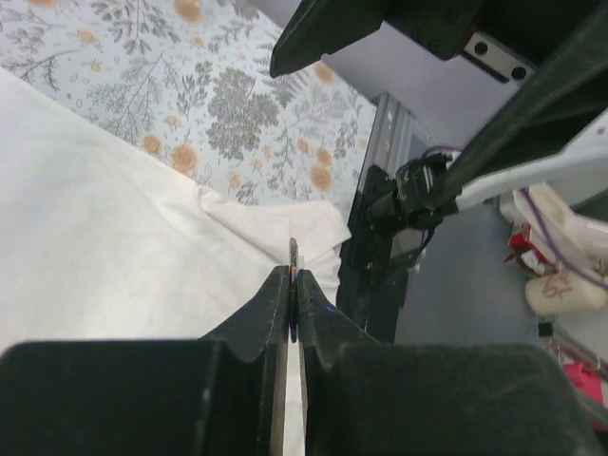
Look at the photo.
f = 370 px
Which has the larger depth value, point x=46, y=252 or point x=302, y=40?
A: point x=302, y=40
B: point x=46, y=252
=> B: point x=46, y=252
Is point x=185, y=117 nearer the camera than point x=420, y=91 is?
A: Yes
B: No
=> A: Yes
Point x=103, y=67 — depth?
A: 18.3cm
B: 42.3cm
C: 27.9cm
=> B: 42.3cm
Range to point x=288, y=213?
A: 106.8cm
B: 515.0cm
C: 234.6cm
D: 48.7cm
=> D: 48.7cm
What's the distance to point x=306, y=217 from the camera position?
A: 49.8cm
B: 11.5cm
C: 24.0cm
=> A: 49.8cm
